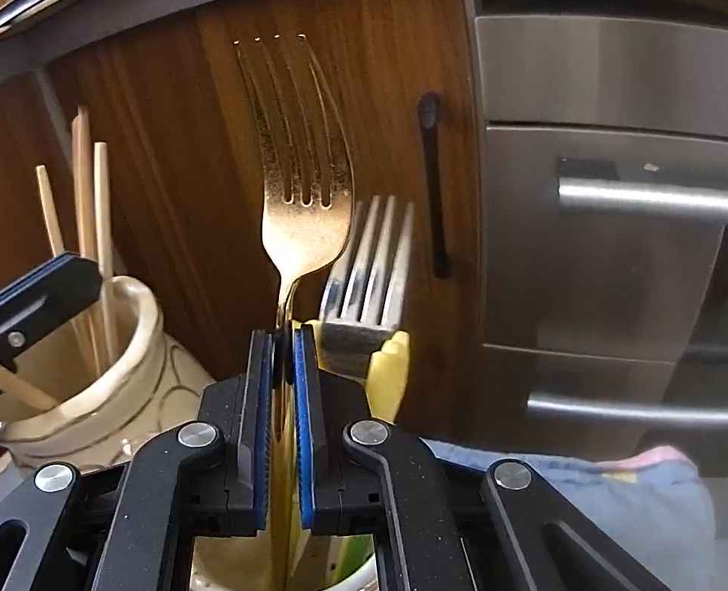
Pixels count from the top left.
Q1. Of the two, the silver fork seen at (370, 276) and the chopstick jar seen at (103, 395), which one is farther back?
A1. the silver fork

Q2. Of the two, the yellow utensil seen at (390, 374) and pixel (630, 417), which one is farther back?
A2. pixel (630, 417)

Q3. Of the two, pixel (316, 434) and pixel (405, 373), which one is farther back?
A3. pixel (405, 373)

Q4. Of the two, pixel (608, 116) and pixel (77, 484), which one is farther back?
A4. pixel (608, 116)

